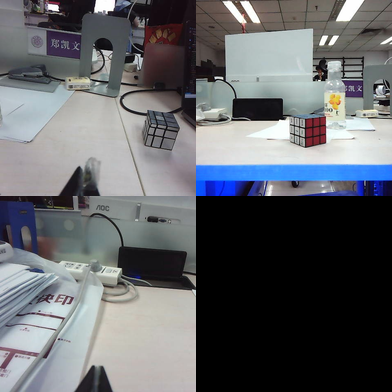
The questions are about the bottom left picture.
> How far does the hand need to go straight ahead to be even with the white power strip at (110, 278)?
approx. 15.8in
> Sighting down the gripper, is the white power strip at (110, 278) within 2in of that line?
nope
